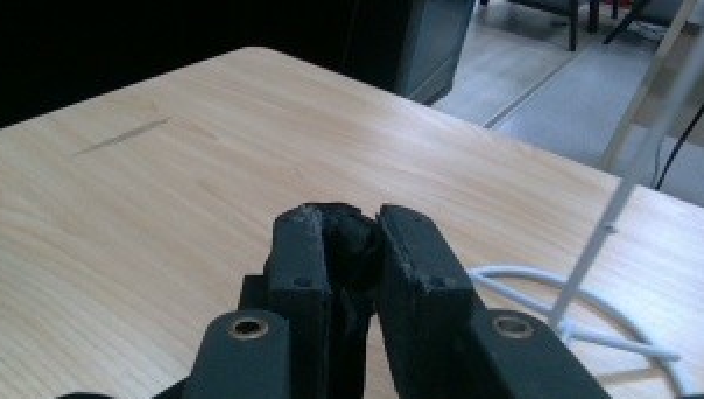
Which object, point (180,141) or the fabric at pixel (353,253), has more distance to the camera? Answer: point (180,141)
